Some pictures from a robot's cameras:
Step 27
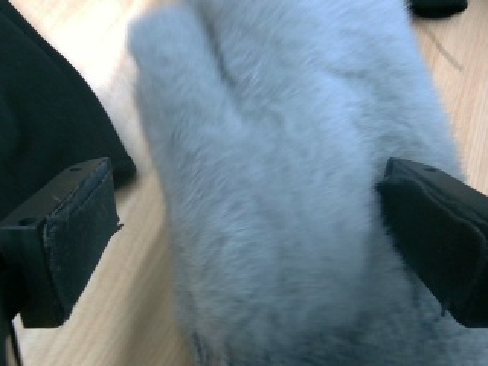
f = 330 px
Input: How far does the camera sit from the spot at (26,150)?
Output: Approximately 11.2 cm.
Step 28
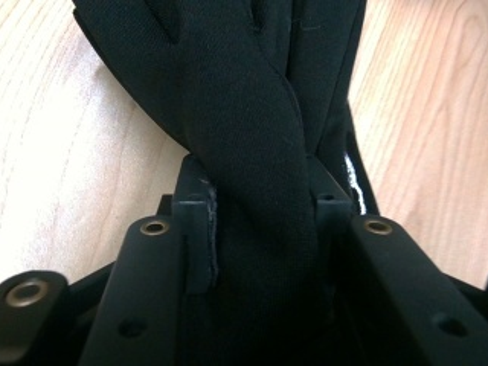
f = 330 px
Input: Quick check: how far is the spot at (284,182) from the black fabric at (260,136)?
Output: It's about 1.3 cm.
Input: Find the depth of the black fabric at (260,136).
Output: It's roughly 8.4 cm from the lens.
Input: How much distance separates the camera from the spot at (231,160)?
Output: It's roughly 8.5 cm from the lens.
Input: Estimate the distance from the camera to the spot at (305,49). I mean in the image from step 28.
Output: It's about 10.4 cm away.
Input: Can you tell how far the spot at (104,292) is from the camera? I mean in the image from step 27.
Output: The camera is 12.1 cm from the spot at (104,292).
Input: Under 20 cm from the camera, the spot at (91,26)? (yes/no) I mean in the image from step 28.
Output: yes
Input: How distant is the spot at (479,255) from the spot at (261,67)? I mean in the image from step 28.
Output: Roughly 11.6 cm.
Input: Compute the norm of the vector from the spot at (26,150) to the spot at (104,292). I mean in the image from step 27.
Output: The distance is about 5.8 cm.
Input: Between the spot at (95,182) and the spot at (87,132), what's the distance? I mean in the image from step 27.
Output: Just about 4.8 cm.
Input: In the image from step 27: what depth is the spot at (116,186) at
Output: Roughly 13.3 cm from the viewpoint.
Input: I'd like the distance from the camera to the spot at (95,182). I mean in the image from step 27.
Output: 8.4 cm, roughly.
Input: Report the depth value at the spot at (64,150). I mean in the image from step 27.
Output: Looks like 11.6 cm.
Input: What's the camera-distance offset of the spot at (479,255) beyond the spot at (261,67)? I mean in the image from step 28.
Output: My estimate is 4.9 cm.
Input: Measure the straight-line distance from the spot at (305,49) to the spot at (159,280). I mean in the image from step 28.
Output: Around 8.2 cm, point to point.
